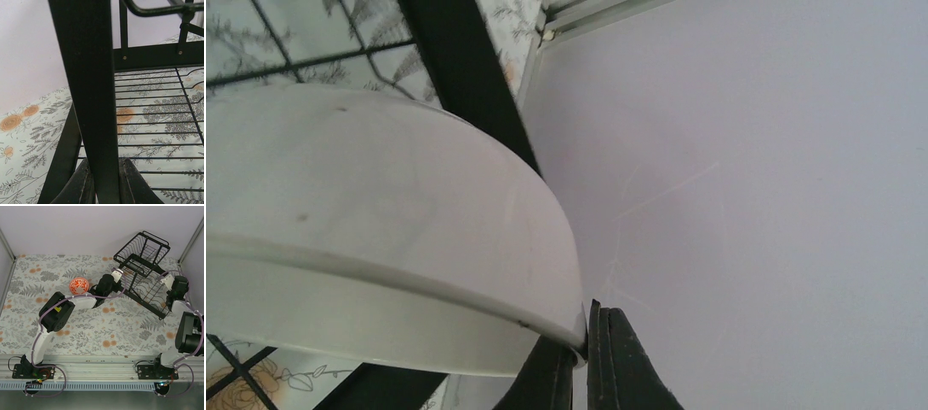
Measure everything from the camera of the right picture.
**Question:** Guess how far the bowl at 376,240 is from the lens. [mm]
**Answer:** Its depth is about 56 millimetres.

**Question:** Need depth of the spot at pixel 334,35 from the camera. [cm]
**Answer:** The camera is 18.5 centimetres from the spot at pixel 334,35.

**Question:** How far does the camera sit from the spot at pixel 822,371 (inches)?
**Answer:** It's roughly 7.3 inches from the lens.

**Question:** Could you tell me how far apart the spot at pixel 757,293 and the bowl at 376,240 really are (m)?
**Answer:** The distance is about 0.217 metres.

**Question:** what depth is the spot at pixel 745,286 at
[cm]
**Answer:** It's roughly 21.9 centimetres from the lens.

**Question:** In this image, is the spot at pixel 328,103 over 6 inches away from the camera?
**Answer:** no

